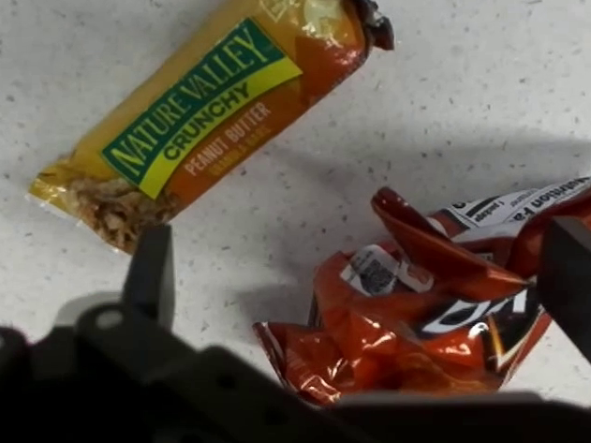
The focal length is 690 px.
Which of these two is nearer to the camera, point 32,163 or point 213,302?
point 32,163

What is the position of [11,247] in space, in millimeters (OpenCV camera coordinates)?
(-111, 10, 261)

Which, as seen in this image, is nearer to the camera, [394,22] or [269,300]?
[394,22]

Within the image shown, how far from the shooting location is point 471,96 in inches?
9.69

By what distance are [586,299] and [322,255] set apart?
135 mm

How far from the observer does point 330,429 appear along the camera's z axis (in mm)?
84

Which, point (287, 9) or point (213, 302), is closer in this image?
point (287, 9)

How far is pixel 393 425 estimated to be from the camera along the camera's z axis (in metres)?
0.096

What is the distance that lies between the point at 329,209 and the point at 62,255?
0.348ft

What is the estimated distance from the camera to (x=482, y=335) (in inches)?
9.01

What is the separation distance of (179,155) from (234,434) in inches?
5.92

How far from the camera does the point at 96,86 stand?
231 mm

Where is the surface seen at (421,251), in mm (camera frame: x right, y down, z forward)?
(39, 9, 225)

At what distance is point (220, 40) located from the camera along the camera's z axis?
0.210 metres

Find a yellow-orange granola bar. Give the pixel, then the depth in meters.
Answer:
(205, 102), 0.217 meters

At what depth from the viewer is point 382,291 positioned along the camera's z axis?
0.235 metres

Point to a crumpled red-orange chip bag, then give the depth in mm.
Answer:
(421, 309), 225 mm

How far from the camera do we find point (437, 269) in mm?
223
